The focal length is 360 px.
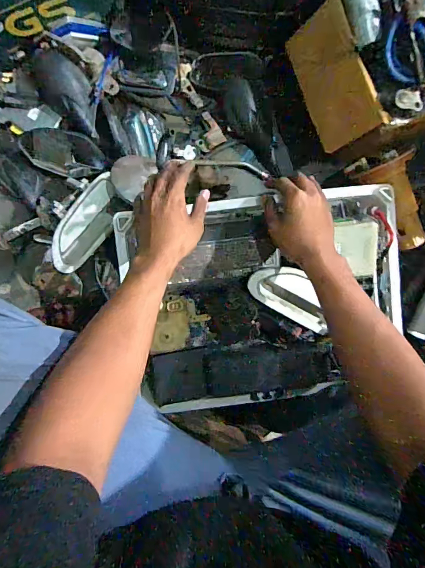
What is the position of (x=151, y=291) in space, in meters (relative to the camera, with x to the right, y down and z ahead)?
(-0.071, 0.008, 0.410)

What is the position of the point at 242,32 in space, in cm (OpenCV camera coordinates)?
(4.9, -41.0, 58.1)

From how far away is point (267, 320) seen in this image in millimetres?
567

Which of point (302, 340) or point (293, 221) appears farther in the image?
point (302, 340)

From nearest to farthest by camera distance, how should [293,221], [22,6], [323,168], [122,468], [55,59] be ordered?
1. [122,468]
2. [293,221]
3. [22,6]
4. [55,59]
5. [323,168]

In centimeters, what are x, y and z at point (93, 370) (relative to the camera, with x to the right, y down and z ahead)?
(-10.8, 7.8, 32.1)

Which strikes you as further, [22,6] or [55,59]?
[55,59]

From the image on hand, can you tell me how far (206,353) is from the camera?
0.578 m

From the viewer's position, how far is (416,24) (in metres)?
0.455

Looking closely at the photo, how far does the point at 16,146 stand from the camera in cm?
62.2

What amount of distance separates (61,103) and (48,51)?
0.246ft

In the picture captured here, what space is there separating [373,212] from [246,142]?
26.1 cm

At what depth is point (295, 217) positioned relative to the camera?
470mm

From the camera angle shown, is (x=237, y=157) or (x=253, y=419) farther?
(x=237, y=157)

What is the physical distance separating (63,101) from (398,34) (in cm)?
51.6

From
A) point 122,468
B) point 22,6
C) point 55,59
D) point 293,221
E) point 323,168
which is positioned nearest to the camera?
point 122,468

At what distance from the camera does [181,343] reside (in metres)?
0.567

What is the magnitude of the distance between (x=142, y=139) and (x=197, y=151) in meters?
0.100

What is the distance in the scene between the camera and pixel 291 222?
1.557 ft

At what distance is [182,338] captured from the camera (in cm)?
56.7

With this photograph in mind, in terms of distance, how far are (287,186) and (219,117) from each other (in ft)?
0.852

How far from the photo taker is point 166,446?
421 millimetres

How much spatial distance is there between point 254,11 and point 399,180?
36.8cm
